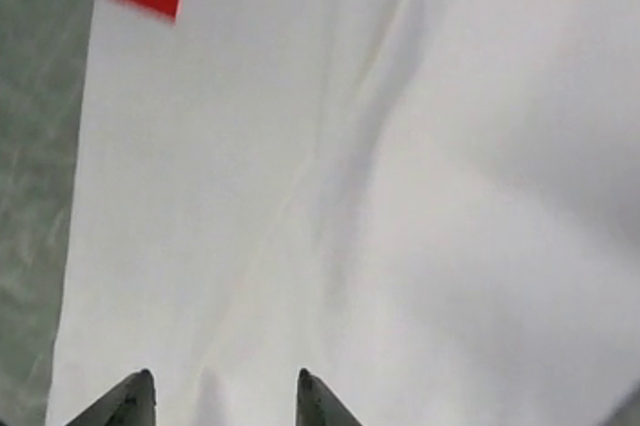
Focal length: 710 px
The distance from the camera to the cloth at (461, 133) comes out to 20.3 cm.
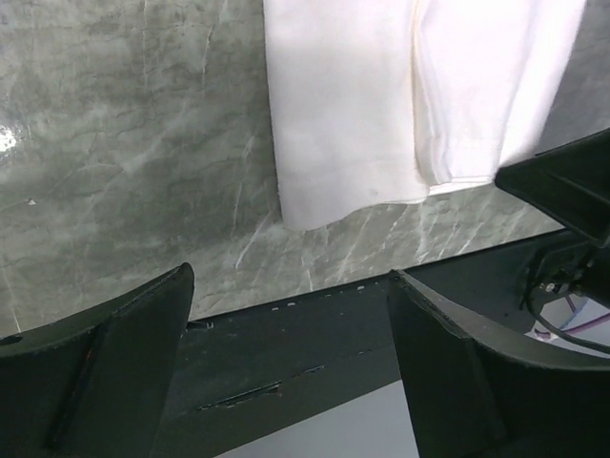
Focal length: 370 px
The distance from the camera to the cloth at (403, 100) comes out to 19.7 cm.
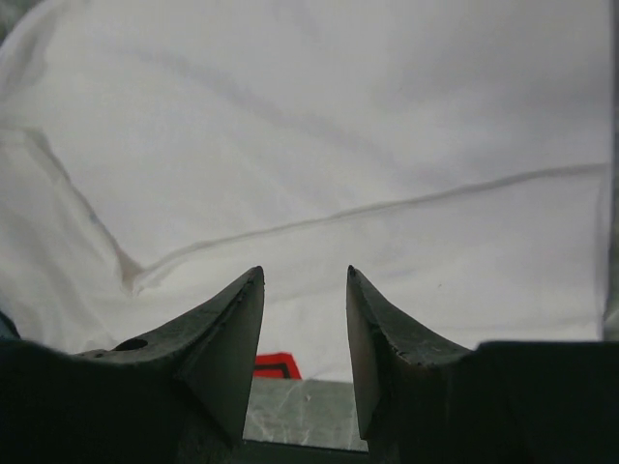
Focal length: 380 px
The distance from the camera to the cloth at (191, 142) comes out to 26.7 cm.
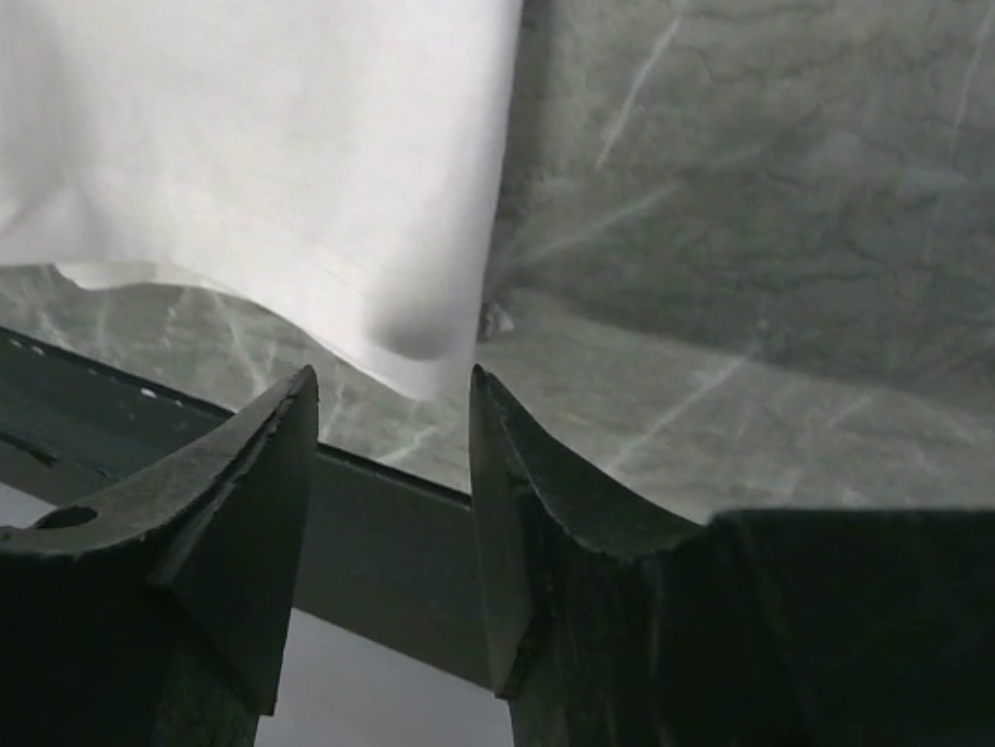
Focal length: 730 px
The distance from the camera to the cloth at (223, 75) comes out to 15.5 cm.
